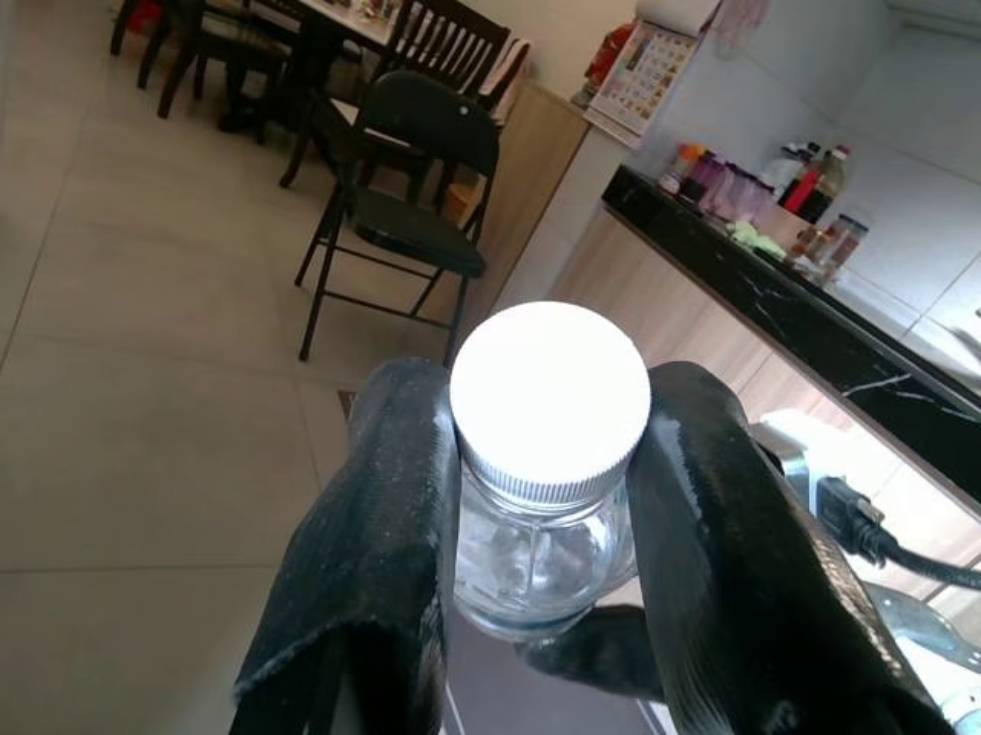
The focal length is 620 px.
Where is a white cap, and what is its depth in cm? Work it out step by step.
Location: (549, 389)
Opposite edges: (551, 302), (551, 509)
Span in the image = 509 - 302 = 207 px
True span ≈ 3.1 cm
Distance = focal length · true span / span in the image = 620 · 3.1 / 207 = 9.3 cm
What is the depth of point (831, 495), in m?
0.221
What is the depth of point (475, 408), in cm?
8.6
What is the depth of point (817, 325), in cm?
94.3
